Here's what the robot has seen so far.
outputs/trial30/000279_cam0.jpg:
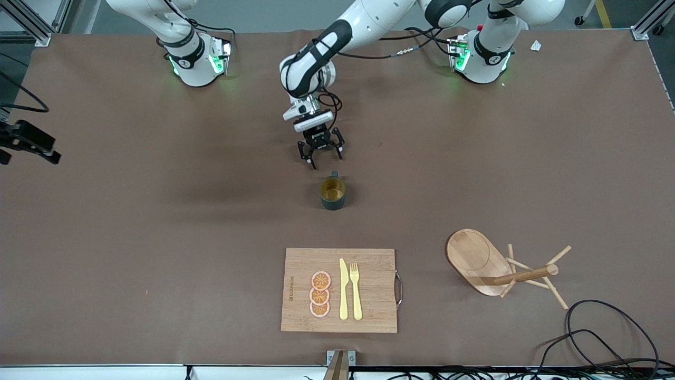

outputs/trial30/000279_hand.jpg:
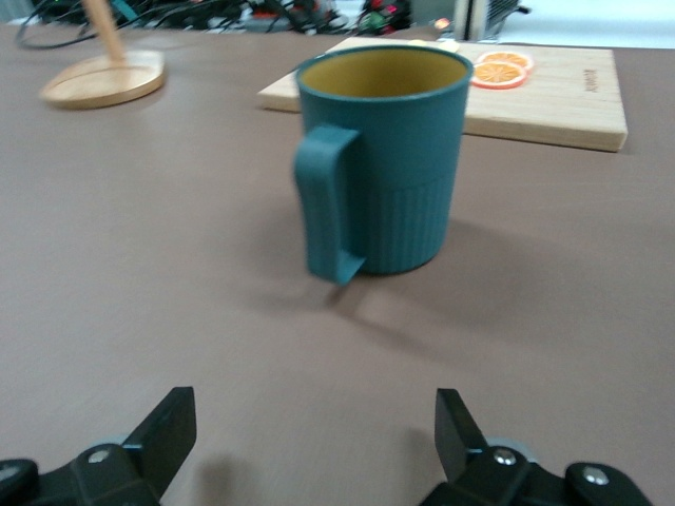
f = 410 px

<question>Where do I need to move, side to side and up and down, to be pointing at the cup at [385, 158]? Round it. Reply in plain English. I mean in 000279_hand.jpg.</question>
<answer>I'd say 0.03m to the right and 0.10m up.</answer>
